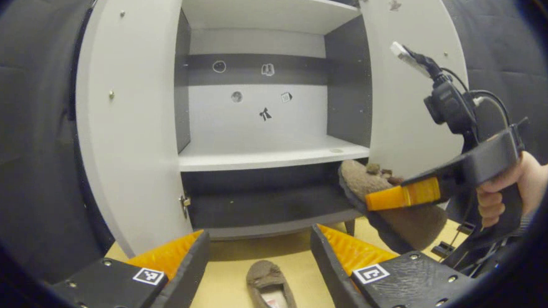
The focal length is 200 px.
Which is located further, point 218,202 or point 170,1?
point 218,202

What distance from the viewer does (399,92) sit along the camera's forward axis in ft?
1.183

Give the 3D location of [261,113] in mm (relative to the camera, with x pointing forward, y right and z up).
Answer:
(635, -40, 148)

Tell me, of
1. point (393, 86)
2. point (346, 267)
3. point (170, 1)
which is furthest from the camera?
point (393, 86)

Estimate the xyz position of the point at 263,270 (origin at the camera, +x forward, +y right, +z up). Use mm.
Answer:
(406, -16, -325)

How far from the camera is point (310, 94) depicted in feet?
2.168

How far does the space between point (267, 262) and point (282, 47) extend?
2.401 ft

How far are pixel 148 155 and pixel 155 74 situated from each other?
0.133 meters

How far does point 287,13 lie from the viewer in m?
0.432

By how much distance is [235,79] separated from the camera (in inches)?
22.60

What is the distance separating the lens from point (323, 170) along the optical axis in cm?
75.7

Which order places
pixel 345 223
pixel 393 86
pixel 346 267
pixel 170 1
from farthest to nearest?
pixel 345 223, pixel 393 86, pixel 170 1, pixel 346 267

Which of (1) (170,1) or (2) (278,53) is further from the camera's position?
(2) (278,53)

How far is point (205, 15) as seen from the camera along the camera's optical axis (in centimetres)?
40.8

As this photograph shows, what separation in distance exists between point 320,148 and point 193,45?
0.521 metres

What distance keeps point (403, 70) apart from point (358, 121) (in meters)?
0.219

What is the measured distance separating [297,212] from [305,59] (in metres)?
0.568

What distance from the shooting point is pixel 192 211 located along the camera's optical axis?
0.540m

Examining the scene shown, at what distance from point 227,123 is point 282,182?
311mm

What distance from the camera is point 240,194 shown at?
0.658 meters

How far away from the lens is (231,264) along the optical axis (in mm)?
485

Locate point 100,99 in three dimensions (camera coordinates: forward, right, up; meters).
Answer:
(0.109, -0.138, 0.045)
